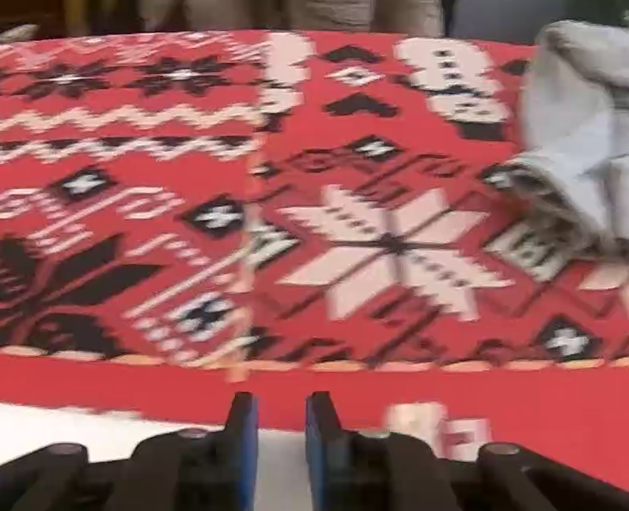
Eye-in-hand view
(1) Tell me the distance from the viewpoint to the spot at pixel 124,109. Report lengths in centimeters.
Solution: about 32.7 centimeters
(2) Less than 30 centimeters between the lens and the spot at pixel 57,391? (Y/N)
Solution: Y
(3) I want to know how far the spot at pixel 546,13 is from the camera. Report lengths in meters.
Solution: about 1.359 meters
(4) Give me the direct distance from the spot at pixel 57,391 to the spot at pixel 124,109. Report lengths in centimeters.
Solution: about 19.6 centimeters
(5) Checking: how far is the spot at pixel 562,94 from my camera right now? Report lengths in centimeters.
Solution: about 31.5 centimeters
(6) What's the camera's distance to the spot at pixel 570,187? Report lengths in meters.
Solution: about 0.239 meters
